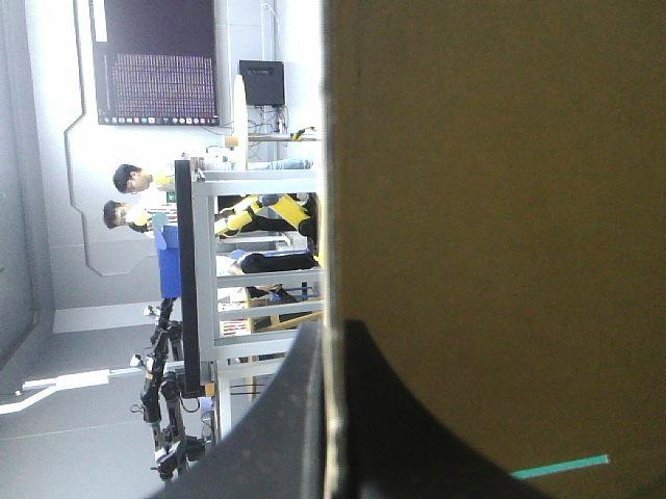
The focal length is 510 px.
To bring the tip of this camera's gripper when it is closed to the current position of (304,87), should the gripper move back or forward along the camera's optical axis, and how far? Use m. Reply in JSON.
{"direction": "forward", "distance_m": 4.225}

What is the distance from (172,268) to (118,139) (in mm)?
3532

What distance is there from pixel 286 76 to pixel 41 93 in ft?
7.135

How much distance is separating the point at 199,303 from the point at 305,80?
11.165 feet

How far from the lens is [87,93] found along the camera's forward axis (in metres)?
4.708

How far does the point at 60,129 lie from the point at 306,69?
2.309 m

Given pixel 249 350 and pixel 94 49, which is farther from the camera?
pixel 94 49

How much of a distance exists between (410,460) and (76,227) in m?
5.305

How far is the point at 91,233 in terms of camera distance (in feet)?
15.969

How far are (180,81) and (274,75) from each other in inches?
35.31

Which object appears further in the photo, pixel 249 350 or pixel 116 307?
pixel 116 307

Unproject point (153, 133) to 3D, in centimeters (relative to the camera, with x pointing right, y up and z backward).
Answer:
(-166.2, 85.8, -490.0)

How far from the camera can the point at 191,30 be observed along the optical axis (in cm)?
487.2

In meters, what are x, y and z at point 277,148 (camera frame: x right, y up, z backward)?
(-0.471, 0.692, -4.684)

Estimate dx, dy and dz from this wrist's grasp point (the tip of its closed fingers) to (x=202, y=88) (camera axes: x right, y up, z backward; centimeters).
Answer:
(-121.6, 133.1, -484.0)

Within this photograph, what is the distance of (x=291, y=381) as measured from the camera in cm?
8.9

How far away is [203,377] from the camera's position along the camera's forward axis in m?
1.238

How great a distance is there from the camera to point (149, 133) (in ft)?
16.039

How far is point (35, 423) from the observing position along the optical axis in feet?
11.510

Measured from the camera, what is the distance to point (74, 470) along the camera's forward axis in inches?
123.66

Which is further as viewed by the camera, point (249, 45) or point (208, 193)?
point (249, 45)

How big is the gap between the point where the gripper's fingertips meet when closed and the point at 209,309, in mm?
1142

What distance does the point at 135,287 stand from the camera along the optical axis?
16.534 ft

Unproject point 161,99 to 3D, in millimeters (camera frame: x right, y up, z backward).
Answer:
(-1575, 1178, -4878)

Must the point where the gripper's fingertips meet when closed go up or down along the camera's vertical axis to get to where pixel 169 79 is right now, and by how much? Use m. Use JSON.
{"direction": "up", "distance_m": 1.394}
